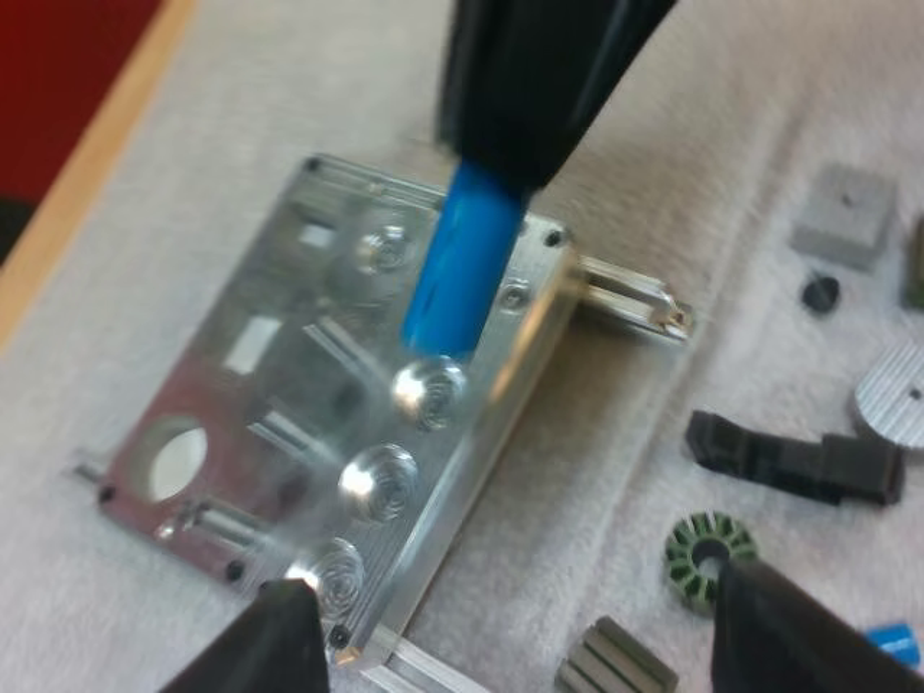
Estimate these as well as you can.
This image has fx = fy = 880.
Q1. What depth direction, closer to the camera or farther from it, takes the blue cylinder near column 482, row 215 to the green toothed gear?
A1. Farther

Q2. Getting the green toothed gear to the blue cylinder means moving it which way on screen, right or left?
A2. Left

Q3. In the picture, does the path from the green toothed gear to the blue cylinder go down or up?
A3. Up

Q4. Is a finger opening of 28 millimeters wide enough for the blue cylinder? Write 1 for yes and 0 for no.
A4. 1

